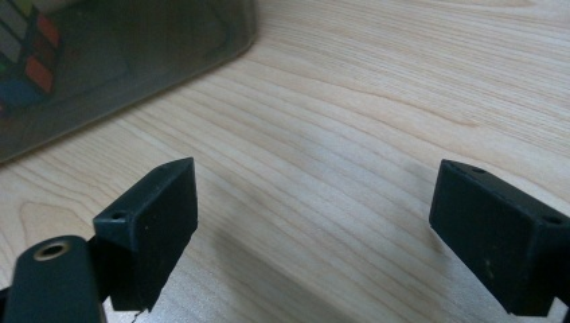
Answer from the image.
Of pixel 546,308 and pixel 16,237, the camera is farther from pixel 16,237.
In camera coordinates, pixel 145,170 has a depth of 12.8 cm.
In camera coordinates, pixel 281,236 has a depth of 10.7 cm.
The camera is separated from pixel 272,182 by 11.9 cm.
